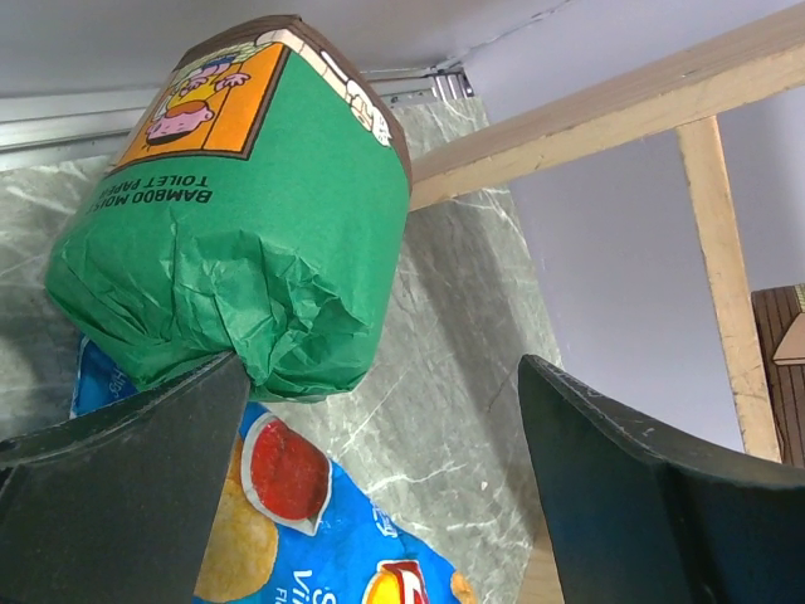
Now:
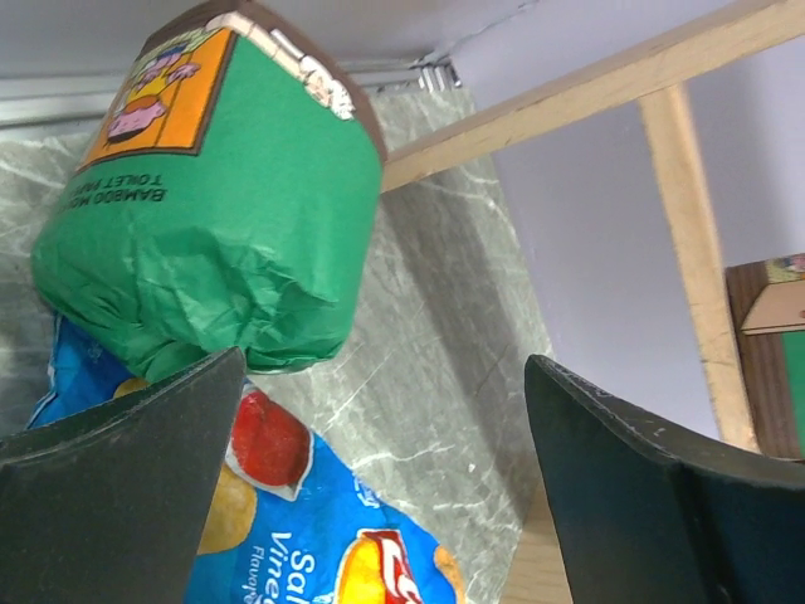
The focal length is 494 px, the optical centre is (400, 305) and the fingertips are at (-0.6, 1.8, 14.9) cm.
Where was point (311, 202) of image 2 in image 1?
[354, 221]
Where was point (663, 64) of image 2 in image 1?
[705, 93]
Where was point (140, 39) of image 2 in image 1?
[176, 54]
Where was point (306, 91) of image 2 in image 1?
[351, 112]
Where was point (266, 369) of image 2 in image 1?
[285, 395]
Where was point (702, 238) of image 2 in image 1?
[737, 270]
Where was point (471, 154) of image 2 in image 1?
[496, 178]
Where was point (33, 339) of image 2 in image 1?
[49, 374]
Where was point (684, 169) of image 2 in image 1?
[723, 200]
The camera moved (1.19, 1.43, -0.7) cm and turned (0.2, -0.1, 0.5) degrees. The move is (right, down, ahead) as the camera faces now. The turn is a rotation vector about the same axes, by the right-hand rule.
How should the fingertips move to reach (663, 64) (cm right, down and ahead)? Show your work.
Same point in image 1: (705, 93)
Lens distortion: small
With the camera's turn undone = (705, 93) rotated by (-0.2, 0.1, -0.5) degrees = (704, 92)
Shift in x = 704 - 663 = 41 px
Pixels from centre = 704 - 400 = 304 px
Depth = (focal length × move right - pixels from centre × move ahead) / shift = (494 × 1.19 - 304 × (-0.7)) / 41 = (587.86 - (-212.8)) / 41 = 800.66 / 41 = 19.5 cm
Right of the camera = (x - centre x) × depth / focal length = (663 - 400) × 19.5 / 494 = 10.4 cm
Down from the camera = (y - centre y) × depth / focal length = (64 - 305) × 19.5 / 494 = -9.5 cm
From the fingertips = (right, down, depth) - fingertips = (10.4, -9.5, 19.5) - (-0.6, 1.8, 14.9) = (11.0, -11.3, 4.6) cm
Would closing now pinch that exact spot? no
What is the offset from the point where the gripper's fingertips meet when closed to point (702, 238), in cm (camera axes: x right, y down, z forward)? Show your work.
Same point in image 1: (737, 270)
Lens distortion: small
With the camera's turn undone = (737, 270) rotated by (-0.2, 0.1, -0.5) degrees = (738, 269)
Shift in x = 738 - 702 = 36 px
Pixels from centre = 738 - 400 = 338 px
Depth = (focal length × move right - pixels from centre × move ahead) / shift = (494 × 1.19 - 338 × (-0.7)) / 36 = (587.86 - (-236.6)) / 36 = 824.46 / 36 = 22.9 cm
Right of the camera ≈ 14.2 cm
Down from the camera ≈ -3.1 cm
From the fingertips = (right, down, depth) - fingertips = (14.2, -3.1, 22.9) - (-0.6, 1.8, 14.9) = (14.8, -4.9, 8.0) cm
Would closing now pinch that exact spot? no
